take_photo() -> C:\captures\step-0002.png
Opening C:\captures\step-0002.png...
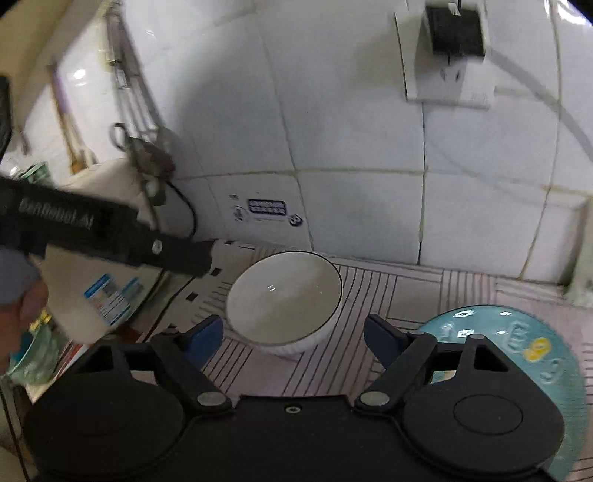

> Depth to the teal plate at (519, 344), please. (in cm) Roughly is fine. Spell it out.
Eighteen centimetres
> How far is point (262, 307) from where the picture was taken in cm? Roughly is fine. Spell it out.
Twenty-nine centimetres
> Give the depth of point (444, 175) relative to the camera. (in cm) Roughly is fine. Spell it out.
Twenty-six centimetres
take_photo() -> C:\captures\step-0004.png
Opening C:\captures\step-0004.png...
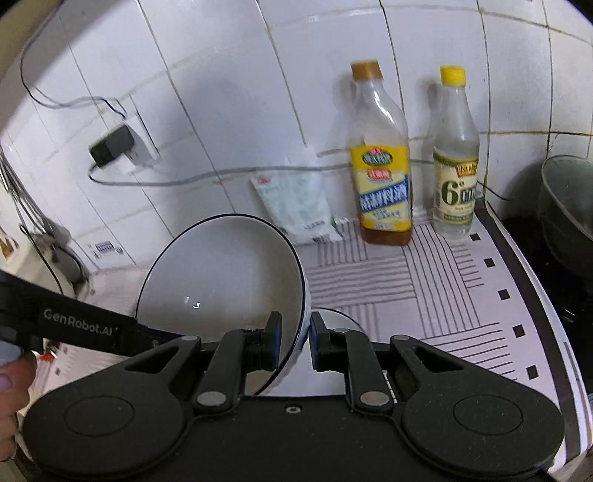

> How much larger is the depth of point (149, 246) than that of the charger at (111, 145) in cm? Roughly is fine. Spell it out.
Twenty-two centimetres
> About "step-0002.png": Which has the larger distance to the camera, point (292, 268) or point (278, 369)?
Point (292, 268)
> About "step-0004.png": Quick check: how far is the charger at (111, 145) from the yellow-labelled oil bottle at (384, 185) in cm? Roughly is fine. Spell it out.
Thirty-nine centimetres
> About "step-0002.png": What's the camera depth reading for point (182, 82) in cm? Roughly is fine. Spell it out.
Twenty-nine centimetres
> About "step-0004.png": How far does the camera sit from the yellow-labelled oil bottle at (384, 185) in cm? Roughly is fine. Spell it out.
Thirty-three centimetres
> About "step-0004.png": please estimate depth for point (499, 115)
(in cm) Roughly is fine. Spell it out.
Thirty centimetres
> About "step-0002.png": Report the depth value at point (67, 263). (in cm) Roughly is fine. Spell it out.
Twenty-four centimetres
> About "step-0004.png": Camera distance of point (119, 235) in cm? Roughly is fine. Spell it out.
Fifty-two centimetres
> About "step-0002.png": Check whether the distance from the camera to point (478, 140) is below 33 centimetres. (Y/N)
Y
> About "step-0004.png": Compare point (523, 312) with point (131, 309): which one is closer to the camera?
Point (523, 312)
